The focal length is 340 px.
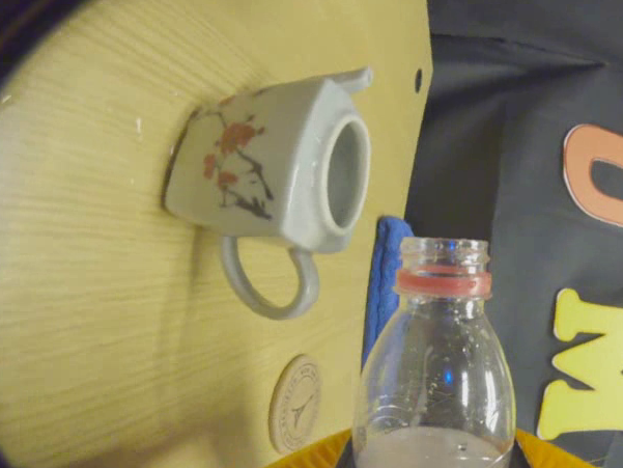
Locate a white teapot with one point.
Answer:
(268,174)

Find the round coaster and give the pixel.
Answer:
(295, 403)

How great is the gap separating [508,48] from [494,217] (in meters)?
0.681

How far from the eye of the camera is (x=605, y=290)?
19.05 inches

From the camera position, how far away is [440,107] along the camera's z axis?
2.460 ft

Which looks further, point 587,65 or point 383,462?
point 587,65

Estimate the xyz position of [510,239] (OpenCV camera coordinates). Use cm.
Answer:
(40.2, 0.2, 59.1)

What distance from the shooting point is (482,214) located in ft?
2.058

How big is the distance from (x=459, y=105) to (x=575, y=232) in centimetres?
46.4

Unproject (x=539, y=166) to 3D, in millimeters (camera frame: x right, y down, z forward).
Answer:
(497, -200, 617)

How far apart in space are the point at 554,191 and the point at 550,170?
62mm

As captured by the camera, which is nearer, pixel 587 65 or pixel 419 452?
pixel 419 452

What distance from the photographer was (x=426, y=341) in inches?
3.76

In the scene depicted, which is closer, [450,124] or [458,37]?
[450,124]

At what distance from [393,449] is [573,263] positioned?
68.2cm

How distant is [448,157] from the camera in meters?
0.696

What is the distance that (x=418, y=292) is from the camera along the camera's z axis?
10.0cm

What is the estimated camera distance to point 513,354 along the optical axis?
51.1 centimetres

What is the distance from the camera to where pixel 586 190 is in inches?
22.30
